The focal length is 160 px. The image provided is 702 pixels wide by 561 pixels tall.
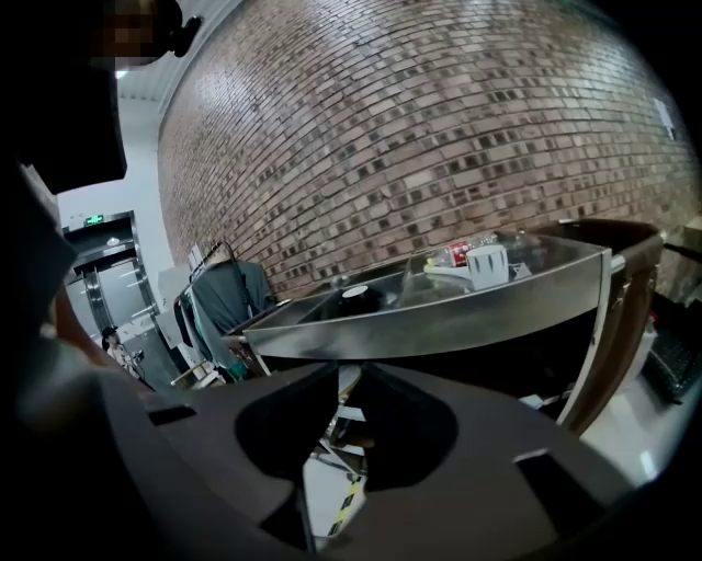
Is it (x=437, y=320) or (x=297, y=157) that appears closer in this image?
(x=437, y=320)

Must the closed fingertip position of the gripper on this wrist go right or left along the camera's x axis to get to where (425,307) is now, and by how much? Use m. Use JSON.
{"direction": "right", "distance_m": 0.096}

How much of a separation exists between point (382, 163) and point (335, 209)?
0.899 feet

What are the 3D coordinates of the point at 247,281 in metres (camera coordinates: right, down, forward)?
(-0.609, 0.015, 0.873)

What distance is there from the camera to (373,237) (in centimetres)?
67.4

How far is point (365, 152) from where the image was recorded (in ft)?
1.87

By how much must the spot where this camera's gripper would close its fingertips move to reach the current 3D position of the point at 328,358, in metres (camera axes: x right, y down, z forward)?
(-0.035, 0.092, 0.174)

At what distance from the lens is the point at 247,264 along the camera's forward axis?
89.0 centimetres

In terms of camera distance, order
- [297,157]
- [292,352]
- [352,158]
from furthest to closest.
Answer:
1. [297,157]
2. [352,158]
3. [292,352]

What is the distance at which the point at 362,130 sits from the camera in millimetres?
542

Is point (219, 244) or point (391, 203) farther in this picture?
point (219, 244)

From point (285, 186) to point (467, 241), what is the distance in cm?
83.9

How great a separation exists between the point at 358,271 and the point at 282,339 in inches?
19.37

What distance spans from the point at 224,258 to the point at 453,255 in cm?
109.4

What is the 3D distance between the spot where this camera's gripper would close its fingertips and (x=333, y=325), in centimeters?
15.0

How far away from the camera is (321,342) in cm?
27.5

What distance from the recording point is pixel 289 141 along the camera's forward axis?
0.66 m

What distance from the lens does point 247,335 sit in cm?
37.7

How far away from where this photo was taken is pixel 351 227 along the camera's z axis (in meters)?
0.70

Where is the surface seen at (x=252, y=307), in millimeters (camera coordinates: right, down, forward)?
(-537, 157, 815)

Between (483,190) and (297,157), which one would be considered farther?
(297,157)

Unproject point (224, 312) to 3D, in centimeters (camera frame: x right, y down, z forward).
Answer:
(-68.4, 18.4, 75.2)

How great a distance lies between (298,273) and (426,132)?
0.88 m

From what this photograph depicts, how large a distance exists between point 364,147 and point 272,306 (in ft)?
3.27

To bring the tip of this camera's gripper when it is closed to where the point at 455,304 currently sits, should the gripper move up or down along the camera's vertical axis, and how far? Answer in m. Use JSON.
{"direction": "up", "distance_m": 0.023}

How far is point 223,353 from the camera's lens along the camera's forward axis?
2.230 feet

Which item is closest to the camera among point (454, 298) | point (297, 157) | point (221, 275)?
point (454, 298)
